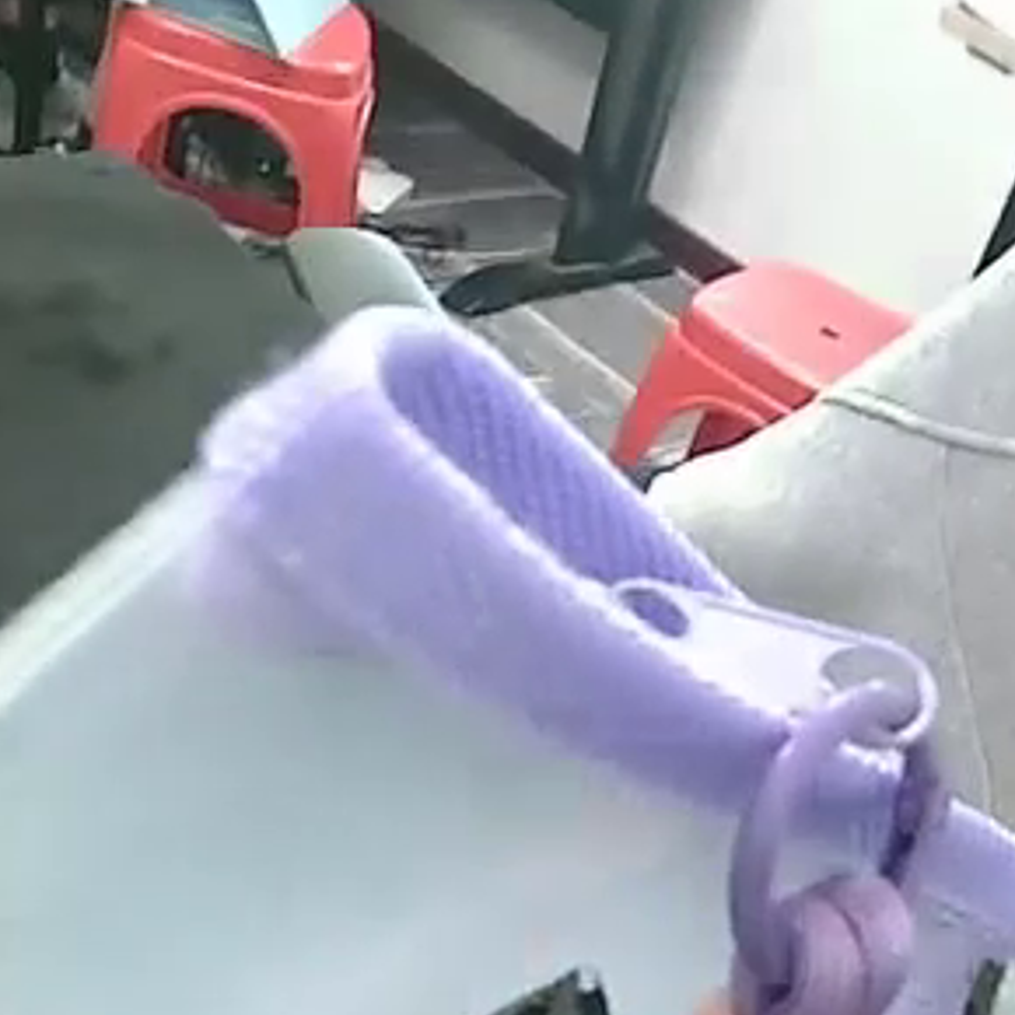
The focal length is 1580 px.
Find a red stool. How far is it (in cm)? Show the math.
Position in the image: (169, 68)
Edges: (95, 117), (365, 121)
Size in pixels = √((365 − 95)² + (121 − 117)²) = 270 px
True size ≈ 25.9 cm
Depth = focal length × true size / size in pixels = 1580 × 25.9 / 270 = 151.6 cm
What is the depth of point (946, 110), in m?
2.238
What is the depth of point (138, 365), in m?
0.588
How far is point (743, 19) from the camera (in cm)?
238.3
